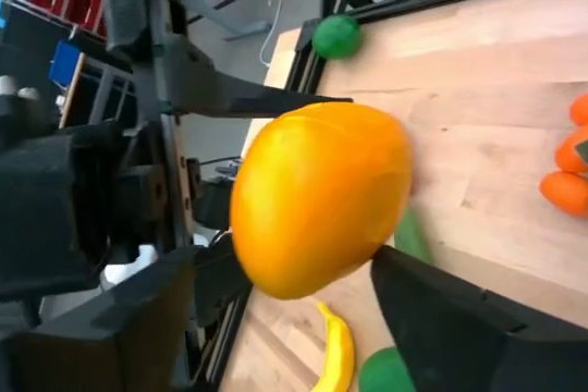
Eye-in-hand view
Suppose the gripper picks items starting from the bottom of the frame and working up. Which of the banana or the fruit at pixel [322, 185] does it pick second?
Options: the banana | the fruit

the fruit

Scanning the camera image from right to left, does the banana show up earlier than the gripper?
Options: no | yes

yes

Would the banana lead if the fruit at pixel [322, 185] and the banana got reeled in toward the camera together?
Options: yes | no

no

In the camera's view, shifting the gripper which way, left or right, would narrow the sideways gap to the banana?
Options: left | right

right

